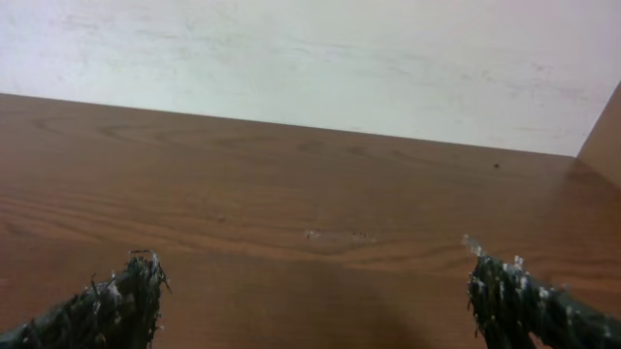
the pale wall at pixel 310,58 distance to camera - 55.7 centimeters
the surface at 273,75 depth (from camera) - 57.3 centimeters
the surface at 354,292–the pale wall at pixel 310,58 distance - 41.0 centimeters
deeper of the surface at 423,212 and the surface at 354,292 - the surface at 423,212
estimated depth of the surface at 502,142 - 63.0 centimeters
the surface at 262,180 z distance from camera - 44.3 centimeters
